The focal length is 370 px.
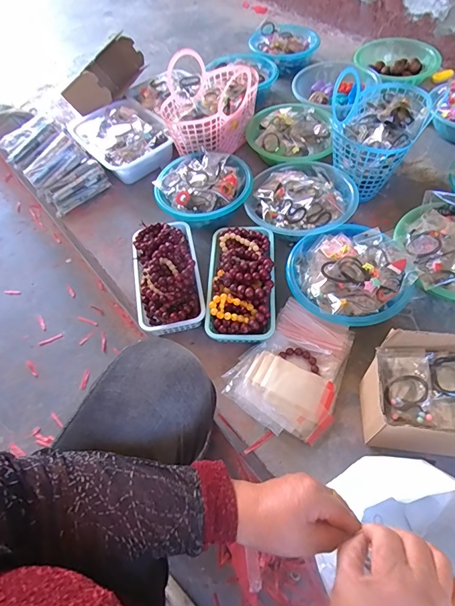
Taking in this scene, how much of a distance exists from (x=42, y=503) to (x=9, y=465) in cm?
4.2

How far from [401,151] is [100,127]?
76.0 centimetres

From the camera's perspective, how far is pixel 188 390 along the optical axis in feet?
1.361

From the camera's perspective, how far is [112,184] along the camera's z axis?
985mm

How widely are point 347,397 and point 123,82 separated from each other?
42.64 inches

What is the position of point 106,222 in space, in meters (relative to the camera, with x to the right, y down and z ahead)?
(-0.299, -0.198, 0.923)

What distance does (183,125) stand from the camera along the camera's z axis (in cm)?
86.2

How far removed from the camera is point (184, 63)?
1.164 metres

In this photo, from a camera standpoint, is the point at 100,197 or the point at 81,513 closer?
the point at 81,513

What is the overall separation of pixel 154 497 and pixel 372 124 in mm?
826

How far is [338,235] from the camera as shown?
2.440 ft

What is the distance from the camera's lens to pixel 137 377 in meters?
0.402

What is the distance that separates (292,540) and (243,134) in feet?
3.014

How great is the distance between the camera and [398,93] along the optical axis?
0.872 meters

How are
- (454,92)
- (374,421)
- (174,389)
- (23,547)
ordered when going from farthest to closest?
(454,92), (374,421), (174,389), (23,547)

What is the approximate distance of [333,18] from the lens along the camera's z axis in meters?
1.345

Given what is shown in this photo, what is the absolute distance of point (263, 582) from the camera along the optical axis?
2.207ft

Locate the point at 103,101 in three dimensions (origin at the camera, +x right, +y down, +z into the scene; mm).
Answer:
(-358, -583, 1083)

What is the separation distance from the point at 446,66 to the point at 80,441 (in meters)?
1.428

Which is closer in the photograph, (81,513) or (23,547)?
(23,547)

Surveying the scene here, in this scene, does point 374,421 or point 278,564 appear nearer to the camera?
point 374,421

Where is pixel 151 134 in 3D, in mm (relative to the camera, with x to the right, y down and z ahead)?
(-202, -448, 994)

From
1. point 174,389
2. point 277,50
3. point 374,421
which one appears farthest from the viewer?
point 277,50
